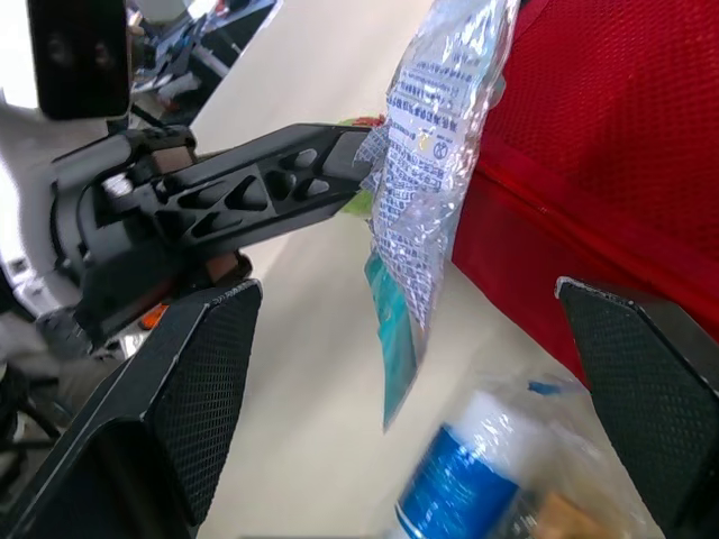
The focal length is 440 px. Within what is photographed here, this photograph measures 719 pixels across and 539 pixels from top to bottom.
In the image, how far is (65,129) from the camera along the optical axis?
148 millimetres

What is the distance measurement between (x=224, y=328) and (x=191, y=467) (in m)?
0.024

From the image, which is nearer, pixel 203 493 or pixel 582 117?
pixel 203 493

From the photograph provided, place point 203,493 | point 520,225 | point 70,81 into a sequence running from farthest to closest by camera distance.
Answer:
1. point 520,225
2. point 70,81
3. point 203,493

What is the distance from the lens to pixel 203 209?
0.134 meters

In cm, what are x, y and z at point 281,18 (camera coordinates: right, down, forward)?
(-8.9, -27.6, 47.8)

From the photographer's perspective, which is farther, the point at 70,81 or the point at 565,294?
the point at 70,81

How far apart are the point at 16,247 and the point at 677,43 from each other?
0.781 ft

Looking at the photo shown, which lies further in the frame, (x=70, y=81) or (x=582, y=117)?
(x=582, y=117)

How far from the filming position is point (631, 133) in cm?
15.9

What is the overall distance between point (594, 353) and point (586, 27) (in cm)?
17.3

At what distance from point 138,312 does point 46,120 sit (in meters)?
0.065

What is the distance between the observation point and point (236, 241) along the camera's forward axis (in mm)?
136

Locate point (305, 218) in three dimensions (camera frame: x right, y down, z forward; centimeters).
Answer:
(-1.7, -1.5, 13.0)

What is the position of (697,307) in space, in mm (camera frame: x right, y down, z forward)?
(94, 11, 121)

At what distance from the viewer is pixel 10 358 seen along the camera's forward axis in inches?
6.29

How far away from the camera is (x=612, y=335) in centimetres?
7.9

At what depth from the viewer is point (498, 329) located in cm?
17.5

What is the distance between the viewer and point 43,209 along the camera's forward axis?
0.442ft

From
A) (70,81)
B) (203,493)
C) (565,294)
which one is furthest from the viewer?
(70,81)

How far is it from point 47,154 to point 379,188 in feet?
0.370

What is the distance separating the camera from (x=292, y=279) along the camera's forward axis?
27.5 centimetres
